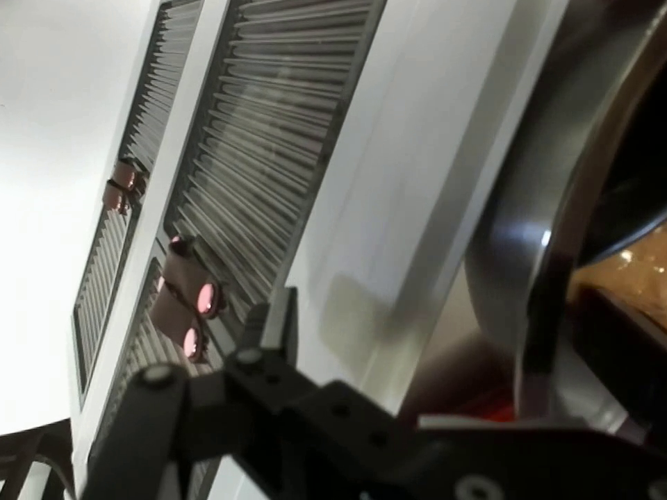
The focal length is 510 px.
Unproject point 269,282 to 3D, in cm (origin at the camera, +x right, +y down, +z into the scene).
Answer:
(-3.0, 1.5, 23.6)

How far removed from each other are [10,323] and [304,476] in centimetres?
66.7

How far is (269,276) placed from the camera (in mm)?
239

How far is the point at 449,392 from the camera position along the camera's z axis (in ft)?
0.72

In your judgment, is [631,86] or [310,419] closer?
[310,419]

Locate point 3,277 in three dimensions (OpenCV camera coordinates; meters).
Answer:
(-0.393, 0.033, 0.613)

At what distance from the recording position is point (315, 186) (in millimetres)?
203

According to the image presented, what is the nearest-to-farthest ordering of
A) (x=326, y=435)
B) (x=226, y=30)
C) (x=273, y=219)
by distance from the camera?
(x=326, y=435) < (x=273, y=219) < (x=226, y=30)

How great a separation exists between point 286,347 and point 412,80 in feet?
0.32

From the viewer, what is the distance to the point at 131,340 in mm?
408

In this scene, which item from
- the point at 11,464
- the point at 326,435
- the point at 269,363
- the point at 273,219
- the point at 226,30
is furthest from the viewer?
the point at 11,464

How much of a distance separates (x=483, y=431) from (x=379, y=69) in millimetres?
133

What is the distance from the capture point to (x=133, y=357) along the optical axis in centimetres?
40.4

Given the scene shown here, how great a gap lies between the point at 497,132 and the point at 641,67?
37mm

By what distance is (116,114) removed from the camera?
2.004 feet

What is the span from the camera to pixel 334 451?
0.280ft

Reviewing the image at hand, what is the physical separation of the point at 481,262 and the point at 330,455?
0.09 m

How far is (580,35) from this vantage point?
0.457 feet

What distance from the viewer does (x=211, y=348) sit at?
0.26 meters

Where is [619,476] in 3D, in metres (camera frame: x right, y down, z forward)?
(0.047, 0.037, 0.083)

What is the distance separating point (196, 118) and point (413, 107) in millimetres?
266

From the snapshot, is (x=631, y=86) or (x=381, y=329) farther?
(x=381, y=329)

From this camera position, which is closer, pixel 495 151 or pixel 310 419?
pixel 310 419
